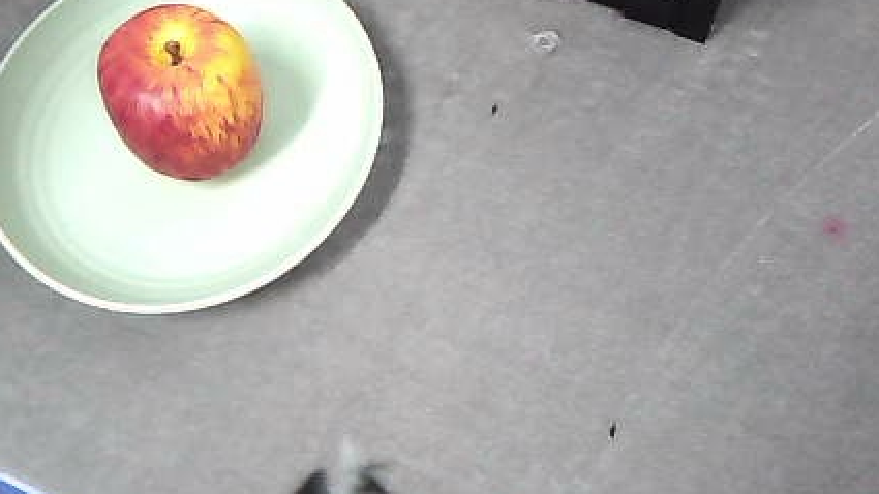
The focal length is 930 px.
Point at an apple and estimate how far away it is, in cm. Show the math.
Location: (178, 94)
Endpoints: (144, 11), (224, 172)
Size in pixels = √((224 - 144)² + (172 - 11)²) = 180 px
Real size ≈ 7.8 cm
Depth = focal length · real size / size in pixels = 930 · 7.8 / 180 = 40.3 cm
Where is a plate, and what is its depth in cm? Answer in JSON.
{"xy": [102, 226], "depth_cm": 45.1}
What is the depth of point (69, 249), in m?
0.444
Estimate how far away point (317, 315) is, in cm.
42.6
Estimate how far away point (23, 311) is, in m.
0.447
